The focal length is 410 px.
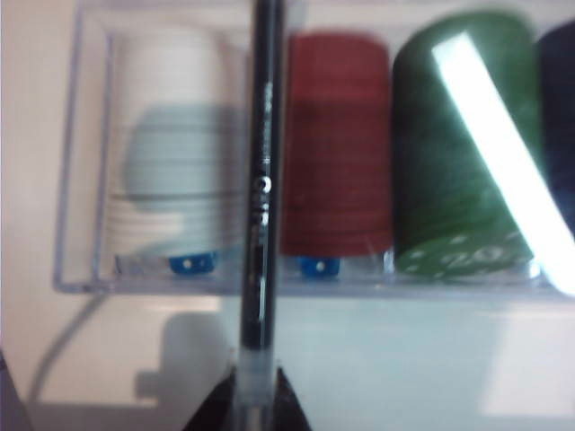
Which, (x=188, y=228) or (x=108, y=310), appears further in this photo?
(x=108, y=310)

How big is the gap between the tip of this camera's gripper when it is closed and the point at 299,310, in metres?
0.040

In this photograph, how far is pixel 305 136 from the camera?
0.099m

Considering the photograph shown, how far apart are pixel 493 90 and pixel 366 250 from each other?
0.049 meters

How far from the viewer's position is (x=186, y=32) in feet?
0.342

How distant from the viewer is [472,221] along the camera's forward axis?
0.096 m

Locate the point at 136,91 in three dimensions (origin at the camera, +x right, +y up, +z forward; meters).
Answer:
(-0.040, 0.031, 0.104)

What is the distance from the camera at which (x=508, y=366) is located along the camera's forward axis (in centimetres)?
12.9

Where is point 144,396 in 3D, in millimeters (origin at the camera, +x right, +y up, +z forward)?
(-48, -59, 133)

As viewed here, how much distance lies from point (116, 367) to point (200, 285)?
0.040 metres

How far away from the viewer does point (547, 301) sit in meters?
0.130

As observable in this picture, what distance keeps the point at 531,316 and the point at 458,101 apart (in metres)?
0.076

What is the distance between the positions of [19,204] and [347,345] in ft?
0.400

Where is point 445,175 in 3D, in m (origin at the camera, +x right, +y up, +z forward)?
(0.037, 0.009, 0.099)

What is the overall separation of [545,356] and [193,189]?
119 millimetres

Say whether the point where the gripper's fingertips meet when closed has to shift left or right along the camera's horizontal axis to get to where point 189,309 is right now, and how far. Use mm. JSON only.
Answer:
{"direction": "left", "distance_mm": 25}

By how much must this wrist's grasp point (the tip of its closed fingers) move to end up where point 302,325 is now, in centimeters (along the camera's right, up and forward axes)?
(1.2, 0.1, 3.8)

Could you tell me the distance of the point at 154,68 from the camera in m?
0.103

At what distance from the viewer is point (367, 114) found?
0.102 m

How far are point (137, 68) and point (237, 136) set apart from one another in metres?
0.030

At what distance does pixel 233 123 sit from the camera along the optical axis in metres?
0.108

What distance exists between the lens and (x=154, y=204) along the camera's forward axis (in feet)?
0.328

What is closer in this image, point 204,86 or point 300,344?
point 204,86

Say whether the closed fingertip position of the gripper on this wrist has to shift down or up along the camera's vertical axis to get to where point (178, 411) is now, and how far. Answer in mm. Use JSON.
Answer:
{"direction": "down", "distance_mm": 27}

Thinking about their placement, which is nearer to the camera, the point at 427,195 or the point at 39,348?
the point at 427,195
